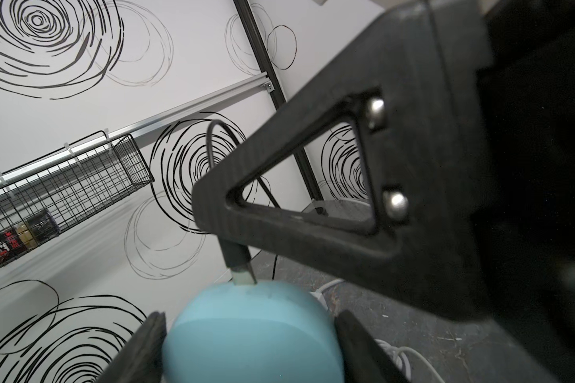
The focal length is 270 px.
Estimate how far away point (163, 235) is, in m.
0.65
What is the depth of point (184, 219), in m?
0.68
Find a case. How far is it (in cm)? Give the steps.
Pixel: (253, 341)
Edges: (164, 340), (337, 340)
Size in the image = 337 - 164 = 173 px
Real size ≈ 5.1 cm
Distance from the camera = focal length × real size / size in the image = 270 × 5.1 / 173 = 8.0 cm
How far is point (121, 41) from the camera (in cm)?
63.0
